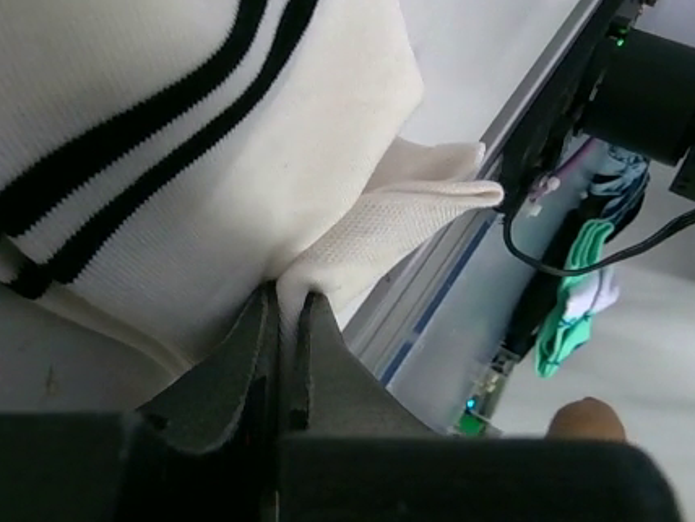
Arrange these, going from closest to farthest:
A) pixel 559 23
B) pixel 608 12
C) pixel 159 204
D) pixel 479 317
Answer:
pixel 159 204, pixel 559 23, pixel 608 12, pixel 479 317

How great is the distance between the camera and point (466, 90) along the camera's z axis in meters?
0.22

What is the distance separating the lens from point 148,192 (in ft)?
0.30

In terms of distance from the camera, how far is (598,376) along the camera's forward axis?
0.88m

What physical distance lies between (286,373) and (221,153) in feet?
0.12

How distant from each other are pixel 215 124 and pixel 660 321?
853mm

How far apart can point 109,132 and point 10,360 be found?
3.9 centimetres

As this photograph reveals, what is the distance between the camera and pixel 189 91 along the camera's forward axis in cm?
8.6

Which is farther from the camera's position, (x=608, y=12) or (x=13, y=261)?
(x=608, y=12)

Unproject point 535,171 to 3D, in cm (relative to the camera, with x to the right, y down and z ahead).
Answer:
(10.7, -5.1, 36.6)

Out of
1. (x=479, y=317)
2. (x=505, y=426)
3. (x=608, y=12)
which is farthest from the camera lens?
(x=505, y=426)

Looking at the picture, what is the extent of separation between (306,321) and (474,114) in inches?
5.84

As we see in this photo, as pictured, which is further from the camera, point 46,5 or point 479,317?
point 479,317

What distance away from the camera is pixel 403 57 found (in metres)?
0.13

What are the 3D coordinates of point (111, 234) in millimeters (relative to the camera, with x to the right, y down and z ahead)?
(-33, -4, 88)

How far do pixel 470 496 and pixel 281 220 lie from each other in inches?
3.97

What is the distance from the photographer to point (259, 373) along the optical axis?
9.5 centimetres

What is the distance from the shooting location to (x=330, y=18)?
0.11 meters

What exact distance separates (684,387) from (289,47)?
89.2 centimetres

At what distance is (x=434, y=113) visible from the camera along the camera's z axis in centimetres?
20.2

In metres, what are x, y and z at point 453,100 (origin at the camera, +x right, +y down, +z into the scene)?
(0.036, -0.054, 0.212)

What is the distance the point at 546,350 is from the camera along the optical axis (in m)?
0.78

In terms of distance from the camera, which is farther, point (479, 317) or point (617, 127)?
point (479, 317)
